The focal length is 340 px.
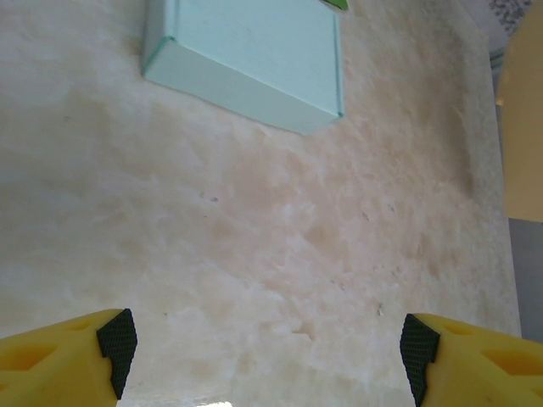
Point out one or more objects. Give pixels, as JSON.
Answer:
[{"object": "orange sheet", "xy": [521, 126]}]

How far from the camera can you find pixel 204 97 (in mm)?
236

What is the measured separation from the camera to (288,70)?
240 mm

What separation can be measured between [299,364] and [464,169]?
1.485 feet

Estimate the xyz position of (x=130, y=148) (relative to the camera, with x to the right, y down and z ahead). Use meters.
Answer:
(-0.082, -0.035, 0.201)

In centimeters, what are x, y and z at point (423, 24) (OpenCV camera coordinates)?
(25.1, -28.9, 52.4)

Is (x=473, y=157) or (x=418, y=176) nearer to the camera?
(x=418, y=176)

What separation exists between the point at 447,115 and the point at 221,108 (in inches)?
17.19

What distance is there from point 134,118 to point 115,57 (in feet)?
0.128

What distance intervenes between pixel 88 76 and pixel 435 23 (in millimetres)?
583

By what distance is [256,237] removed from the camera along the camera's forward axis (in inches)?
9.93

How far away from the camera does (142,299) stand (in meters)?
0.193

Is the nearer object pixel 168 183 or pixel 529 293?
pixel 168 183

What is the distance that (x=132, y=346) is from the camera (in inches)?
3.70

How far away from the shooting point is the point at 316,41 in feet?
0.877

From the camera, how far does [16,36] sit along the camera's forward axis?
0.172m

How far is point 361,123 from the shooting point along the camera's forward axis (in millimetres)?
369

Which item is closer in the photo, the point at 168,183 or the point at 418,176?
the point at 168,183
